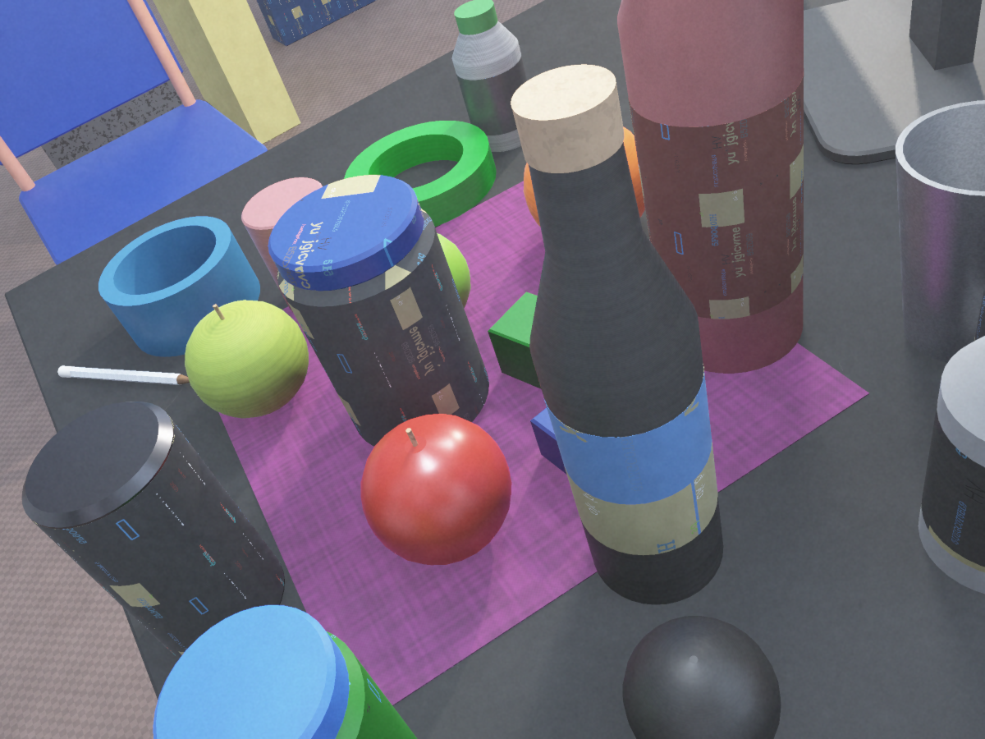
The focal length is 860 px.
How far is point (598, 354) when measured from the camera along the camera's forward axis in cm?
28.0

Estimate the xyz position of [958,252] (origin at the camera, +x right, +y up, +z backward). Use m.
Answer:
(0.205, 0.051, -0.378)

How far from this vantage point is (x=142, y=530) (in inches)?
13.64

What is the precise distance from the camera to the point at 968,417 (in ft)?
0.980

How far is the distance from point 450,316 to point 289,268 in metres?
0.085

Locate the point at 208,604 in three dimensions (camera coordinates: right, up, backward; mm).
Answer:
(-127, -105, -386)

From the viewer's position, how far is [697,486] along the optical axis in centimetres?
33.3

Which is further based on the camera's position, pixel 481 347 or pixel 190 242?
pixel 190 242

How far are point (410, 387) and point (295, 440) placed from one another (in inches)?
4.25

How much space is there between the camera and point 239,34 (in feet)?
8.298

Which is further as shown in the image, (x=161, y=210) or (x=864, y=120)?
(x=161, y=210)

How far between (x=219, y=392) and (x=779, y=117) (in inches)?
12.89

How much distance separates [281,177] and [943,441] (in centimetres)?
58.6

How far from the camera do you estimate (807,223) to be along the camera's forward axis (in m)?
0.534

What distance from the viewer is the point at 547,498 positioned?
434 millimetres

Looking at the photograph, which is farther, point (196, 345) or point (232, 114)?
point (232, 114)

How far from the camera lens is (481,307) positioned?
553mm
